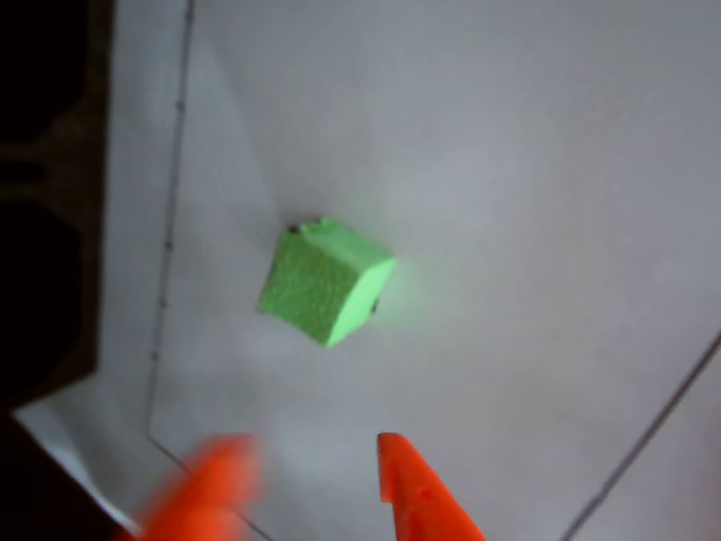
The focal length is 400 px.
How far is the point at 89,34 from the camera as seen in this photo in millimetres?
162

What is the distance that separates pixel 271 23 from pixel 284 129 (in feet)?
0.12

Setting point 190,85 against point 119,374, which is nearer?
point 190,85

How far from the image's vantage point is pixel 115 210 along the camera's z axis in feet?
0.63

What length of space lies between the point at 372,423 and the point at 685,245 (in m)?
0.12

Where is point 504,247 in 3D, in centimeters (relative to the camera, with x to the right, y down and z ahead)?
(4.6, -0.7, 12.9)

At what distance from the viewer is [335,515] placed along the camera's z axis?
0.18 m

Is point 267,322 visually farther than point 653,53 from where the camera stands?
Yes

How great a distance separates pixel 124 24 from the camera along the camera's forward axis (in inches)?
6.54

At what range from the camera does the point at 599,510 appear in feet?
0.45

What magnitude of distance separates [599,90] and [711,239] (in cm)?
5.0

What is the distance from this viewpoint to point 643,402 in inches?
4.82

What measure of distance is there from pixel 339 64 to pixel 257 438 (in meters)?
0.17

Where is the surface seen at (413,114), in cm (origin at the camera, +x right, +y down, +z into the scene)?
(1.7, -5.0, 13.0)

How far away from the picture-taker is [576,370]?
0.13m

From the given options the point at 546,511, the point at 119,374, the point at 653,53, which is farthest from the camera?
the point at 119,374

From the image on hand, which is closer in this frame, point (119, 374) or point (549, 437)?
point (549, 437)

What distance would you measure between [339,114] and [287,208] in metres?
0.04

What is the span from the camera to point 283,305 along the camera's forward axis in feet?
0.42

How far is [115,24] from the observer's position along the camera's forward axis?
168 mm

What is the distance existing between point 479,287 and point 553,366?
3.5 centimetres

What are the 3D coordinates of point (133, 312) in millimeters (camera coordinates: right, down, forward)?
(-117, 21, 206)

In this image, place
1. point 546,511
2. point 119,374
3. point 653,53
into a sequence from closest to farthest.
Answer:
point 653,53 → point 546,511 → point 119,374
